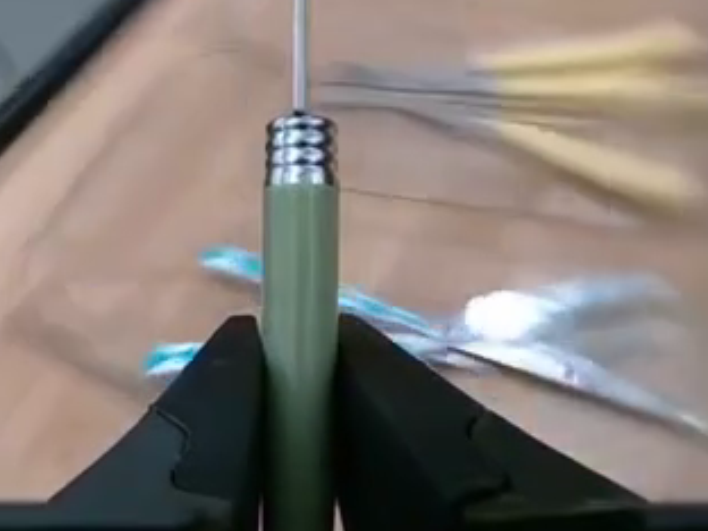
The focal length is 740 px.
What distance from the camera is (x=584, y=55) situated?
1.470 feet

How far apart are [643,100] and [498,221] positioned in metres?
0.11

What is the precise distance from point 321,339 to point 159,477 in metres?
0.04

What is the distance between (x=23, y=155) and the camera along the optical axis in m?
0.49

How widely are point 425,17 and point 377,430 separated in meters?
0.48

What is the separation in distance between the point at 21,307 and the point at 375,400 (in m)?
0.37

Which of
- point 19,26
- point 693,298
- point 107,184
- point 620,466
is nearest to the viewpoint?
point 620,466

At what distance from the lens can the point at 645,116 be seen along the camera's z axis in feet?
1.39

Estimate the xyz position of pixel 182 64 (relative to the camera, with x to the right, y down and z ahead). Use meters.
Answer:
(-0.128, -0.151, 0.533)

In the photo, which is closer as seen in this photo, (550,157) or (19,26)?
(550,157)

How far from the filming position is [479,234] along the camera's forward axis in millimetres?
389

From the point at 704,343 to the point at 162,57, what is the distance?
1.319 ft

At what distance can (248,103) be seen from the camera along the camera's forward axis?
19.25 inches

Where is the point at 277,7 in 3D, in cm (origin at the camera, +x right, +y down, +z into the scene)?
(-5.9, -19.9, 55.9)

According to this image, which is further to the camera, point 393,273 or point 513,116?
point 513,116

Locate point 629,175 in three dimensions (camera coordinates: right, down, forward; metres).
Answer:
(0.132, -0.045, 0.388)

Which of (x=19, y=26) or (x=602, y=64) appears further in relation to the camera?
(x=19, y=26)

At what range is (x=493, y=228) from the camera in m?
0.39

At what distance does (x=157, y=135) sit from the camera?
482mm

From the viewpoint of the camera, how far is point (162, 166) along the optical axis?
1.508 feet

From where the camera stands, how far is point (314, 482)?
0.09 m

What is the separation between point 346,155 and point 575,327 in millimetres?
166

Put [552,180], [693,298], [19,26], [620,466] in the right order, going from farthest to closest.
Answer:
[19,26] → [552,180] → [693,298] → [620,466]
